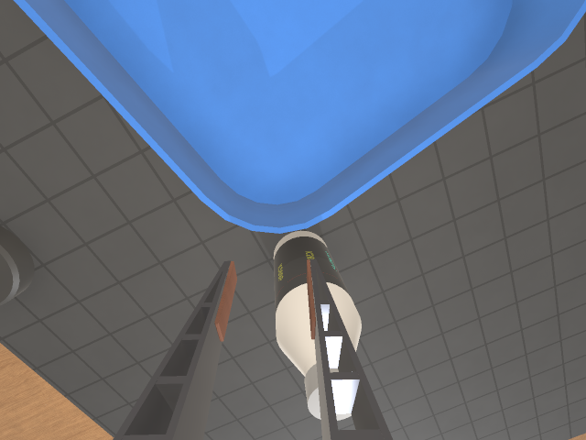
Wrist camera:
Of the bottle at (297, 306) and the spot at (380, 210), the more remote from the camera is the spot at (380, 210).
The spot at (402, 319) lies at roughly 328 mm from the camera.
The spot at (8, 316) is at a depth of 280 mm.
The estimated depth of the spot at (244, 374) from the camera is 337 mm.
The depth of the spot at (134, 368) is 318 mm.
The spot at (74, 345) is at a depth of 299 mm.
